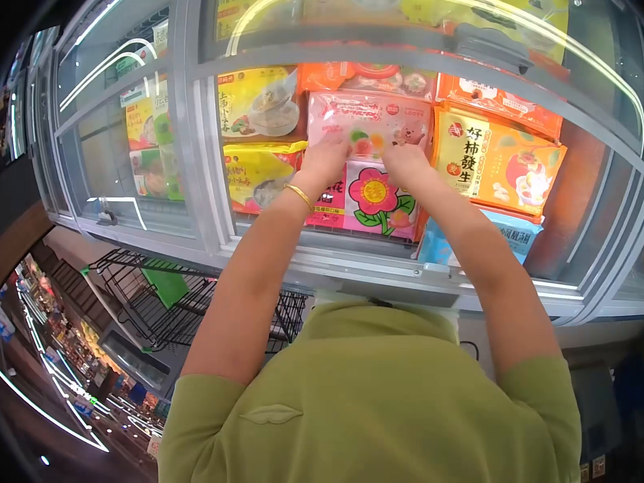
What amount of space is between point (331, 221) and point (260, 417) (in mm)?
473

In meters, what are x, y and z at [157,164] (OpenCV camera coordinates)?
(-0.591, -0.272, 0.703)

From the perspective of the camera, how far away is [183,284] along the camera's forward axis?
3.395 ft

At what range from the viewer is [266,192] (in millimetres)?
569

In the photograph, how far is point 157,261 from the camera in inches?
25.35

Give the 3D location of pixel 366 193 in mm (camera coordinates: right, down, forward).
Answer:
(96, -104, 518)

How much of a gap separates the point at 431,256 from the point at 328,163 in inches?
10.79

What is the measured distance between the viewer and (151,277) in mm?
901

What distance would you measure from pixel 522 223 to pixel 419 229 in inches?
9.07

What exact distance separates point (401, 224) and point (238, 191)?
39.6 cm

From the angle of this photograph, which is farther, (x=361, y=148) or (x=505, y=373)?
(x=361, y=148)

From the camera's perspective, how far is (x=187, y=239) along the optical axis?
1.285 feet

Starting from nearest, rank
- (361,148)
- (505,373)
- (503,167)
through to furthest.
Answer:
(505,373) < (503,167) < (361,148)

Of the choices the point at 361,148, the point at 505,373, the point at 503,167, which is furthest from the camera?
the point at 361,148

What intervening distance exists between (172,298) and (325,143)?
1.027m

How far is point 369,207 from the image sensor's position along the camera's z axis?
0.535 m

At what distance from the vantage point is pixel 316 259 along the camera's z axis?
364 mm

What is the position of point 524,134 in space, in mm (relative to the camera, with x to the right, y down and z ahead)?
(352, -195, 295)

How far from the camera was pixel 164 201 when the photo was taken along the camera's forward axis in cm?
73.7

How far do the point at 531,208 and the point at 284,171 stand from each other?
0.531m

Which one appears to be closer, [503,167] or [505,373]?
[505,373]

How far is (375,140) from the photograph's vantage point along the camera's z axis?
1.518ft
